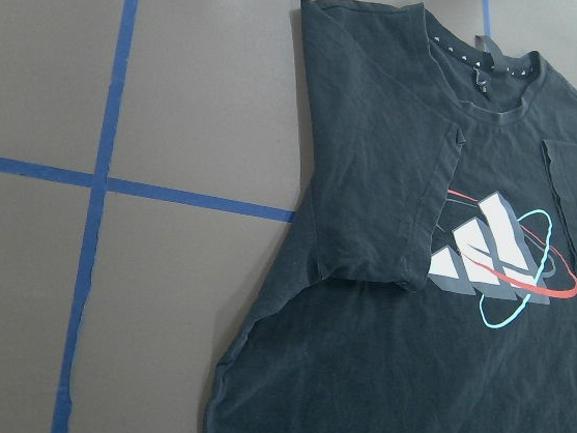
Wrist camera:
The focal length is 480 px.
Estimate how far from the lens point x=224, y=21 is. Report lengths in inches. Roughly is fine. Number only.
16
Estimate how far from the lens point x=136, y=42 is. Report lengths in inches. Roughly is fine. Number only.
15
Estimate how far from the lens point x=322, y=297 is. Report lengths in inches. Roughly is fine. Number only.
15
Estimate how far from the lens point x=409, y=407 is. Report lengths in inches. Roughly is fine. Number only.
16
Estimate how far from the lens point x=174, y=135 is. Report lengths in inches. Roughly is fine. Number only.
14
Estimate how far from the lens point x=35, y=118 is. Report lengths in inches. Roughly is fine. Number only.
13
